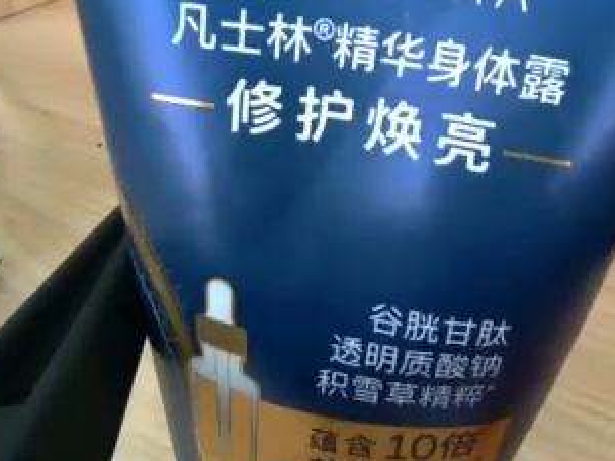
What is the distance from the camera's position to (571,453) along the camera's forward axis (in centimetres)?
18.7

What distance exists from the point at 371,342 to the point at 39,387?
0.130 ft

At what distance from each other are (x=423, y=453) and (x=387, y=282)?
0.029 metres

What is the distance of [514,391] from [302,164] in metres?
0.043

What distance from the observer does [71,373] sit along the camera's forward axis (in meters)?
0.085

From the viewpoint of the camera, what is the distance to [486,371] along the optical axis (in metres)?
0.077

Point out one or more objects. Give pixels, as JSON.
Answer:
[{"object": "tube", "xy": [375, 174]}]

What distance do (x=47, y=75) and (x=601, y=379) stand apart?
1.024 ft

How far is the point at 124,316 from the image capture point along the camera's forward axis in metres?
0.101

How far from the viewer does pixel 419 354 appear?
74mm

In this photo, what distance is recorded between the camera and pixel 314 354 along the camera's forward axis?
0.243ft

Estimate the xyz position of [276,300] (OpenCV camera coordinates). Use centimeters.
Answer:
(-0.3, 0.8, 7.2)

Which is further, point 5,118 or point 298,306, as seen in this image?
point 5,118

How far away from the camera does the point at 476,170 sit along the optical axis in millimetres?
57

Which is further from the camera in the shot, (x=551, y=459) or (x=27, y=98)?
(x=27, y=98)

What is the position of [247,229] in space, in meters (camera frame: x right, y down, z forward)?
(-0.006, 0.000, 0.068)

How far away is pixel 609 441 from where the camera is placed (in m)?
0.190
